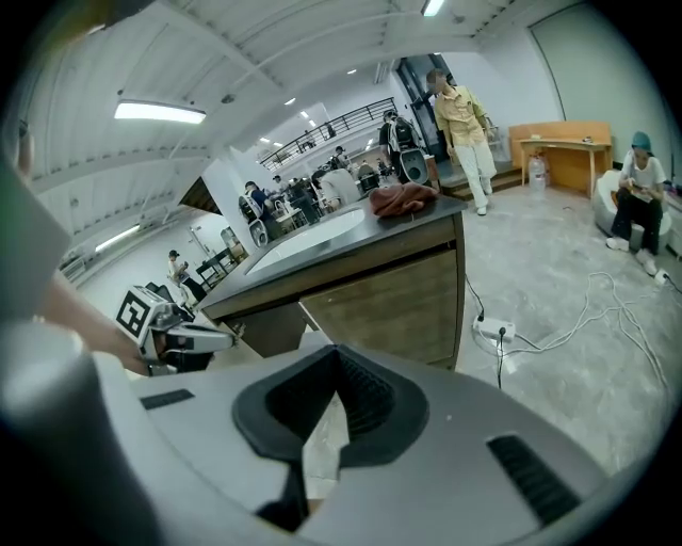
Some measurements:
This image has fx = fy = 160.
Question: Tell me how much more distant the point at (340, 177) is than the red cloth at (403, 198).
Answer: around 141.0 centimeters

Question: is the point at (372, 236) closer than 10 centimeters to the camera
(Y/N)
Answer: N

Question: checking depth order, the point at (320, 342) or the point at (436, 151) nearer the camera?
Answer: the point at (320, 342)

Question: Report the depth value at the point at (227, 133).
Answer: around 219.0 centimeters

